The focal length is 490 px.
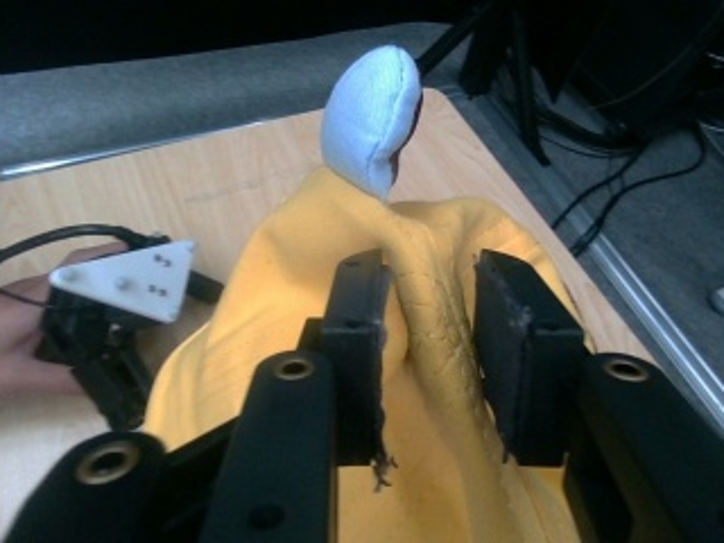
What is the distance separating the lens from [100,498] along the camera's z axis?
2.07 inches

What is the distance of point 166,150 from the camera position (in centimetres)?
51.1

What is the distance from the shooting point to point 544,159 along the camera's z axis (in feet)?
4.710

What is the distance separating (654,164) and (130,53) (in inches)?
61.95

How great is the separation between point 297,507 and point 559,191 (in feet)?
4.903

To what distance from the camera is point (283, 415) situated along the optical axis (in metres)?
0.062

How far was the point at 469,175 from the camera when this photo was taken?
1.827 ft

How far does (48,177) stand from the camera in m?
0.473

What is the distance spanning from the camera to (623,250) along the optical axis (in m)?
1.314

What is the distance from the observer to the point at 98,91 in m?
1.295

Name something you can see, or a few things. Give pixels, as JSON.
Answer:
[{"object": "pompom", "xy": [372, 118]}]

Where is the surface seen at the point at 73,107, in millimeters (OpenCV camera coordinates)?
(-726, -414, 1262)

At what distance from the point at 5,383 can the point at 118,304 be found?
0.403 feet

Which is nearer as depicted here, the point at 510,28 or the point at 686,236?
the point at 510,28

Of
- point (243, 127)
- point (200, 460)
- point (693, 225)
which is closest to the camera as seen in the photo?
point (200, 460)

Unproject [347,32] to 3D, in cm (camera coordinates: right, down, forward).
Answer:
(-4.4, -75.0, 154.1)

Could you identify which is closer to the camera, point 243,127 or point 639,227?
point 243,127

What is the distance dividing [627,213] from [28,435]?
4.826 feet
